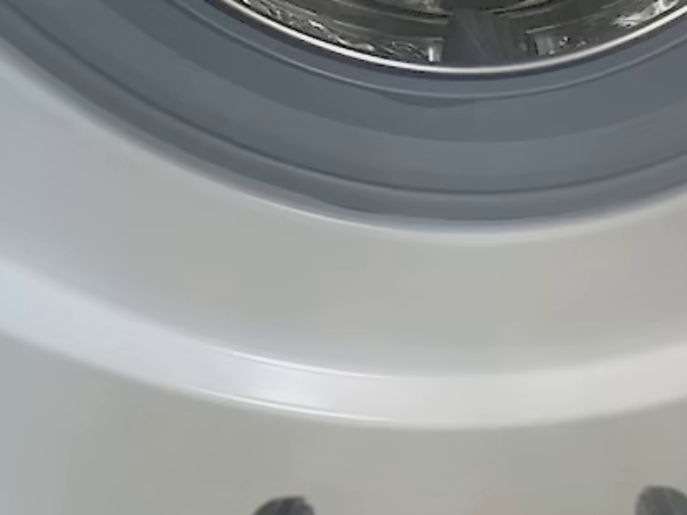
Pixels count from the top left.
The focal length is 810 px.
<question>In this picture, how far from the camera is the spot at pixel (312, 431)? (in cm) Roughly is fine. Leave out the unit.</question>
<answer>29</answer>
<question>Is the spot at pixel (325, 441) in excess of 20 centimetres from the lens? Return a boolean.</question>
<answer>true</answer>
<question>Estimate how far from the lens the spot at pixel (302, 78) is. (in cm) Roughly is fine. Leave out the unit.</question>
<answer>26</answer>
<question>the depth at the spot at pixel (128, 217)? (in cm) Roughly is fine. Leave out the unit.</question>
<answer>26</answer>
